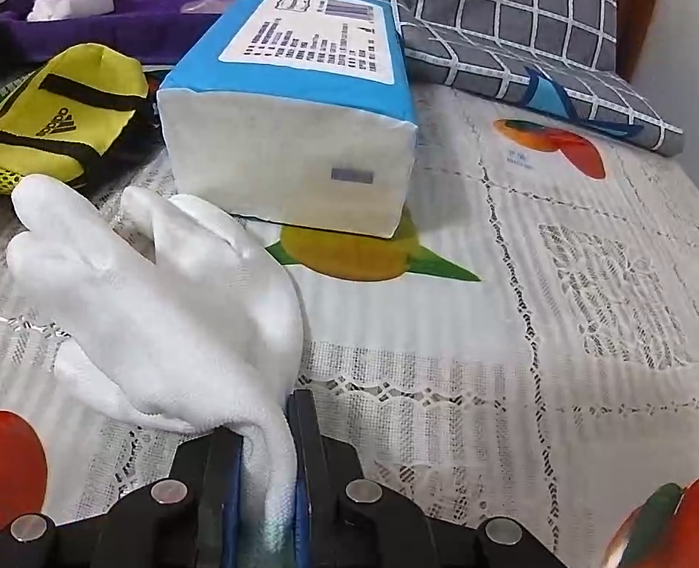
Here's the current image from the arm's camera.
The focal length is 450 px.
Operator: Tell me the distance from the camera to point (128, 392). Report lengths in metres.
Robot: 0.095
Operator: Range to point (268, 55)? Report lengths in metres.
Robot: 0.152
Operator: What distance is point (586, 454) from the camera at? Report lengths in metres.
Robot: 0.131
Operator: Quick one: depth of point (470, 23)? Report lengths in metres.
Robot: 0.368
Operator: Along the viewing direction, how far away is point (179, 507)? Report lengths in metres.
Robot: 0.066
Operator: Measure the straight-line distance from point (586, 454) to point (179, 507). Report lengths in metres.
Robot: 0.128
